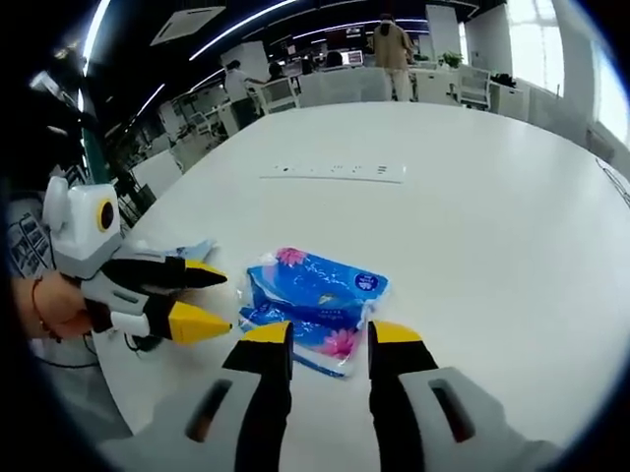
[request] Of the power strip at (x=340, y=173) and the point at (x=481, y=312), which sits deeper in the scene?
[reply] The power strip at (x=340, y=173)
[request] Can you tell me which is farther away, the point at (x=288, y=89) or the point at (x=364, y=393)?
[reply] The point at (x=288, y=89)
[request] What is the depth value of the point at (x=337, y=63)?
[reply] 200.3 cm
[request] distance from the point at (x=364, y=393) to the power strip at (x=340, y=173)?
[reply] 33.5 cm
